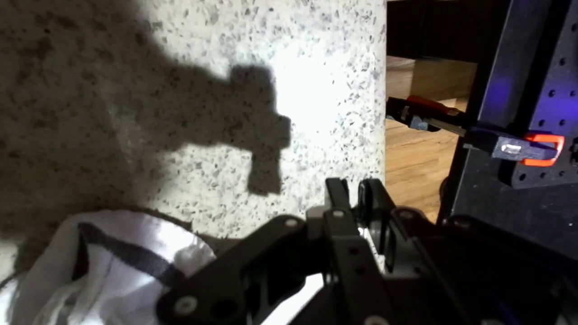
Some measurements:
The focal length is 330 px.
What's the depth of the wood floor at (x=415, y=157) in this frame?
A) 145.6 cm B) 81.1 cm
A
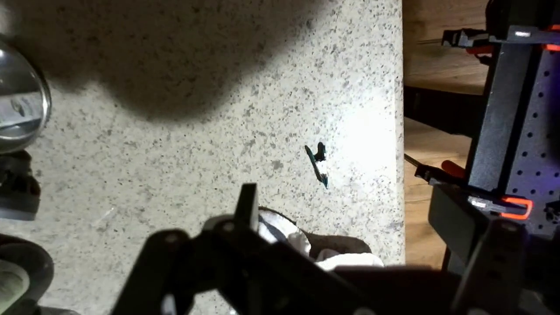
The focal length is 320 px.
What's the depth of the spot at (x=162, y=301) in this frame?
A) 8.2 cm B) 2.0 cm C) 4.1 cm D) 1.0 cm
A
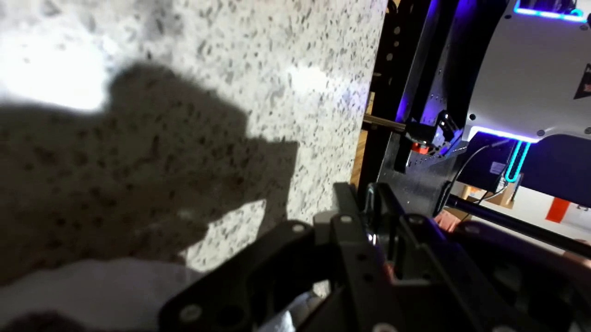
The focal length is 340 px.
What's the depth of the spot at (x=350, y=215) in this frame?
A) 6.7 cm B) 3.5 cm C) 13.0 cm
C
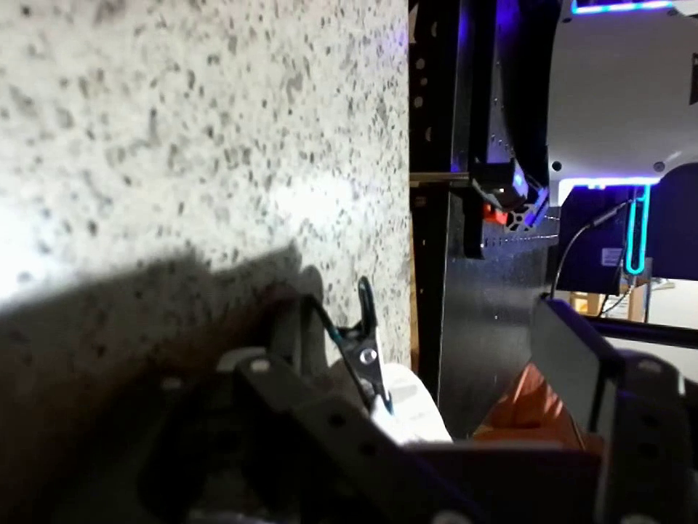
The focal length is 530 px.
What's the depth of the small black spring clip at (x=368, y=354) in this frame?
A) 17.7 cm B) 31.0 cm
A
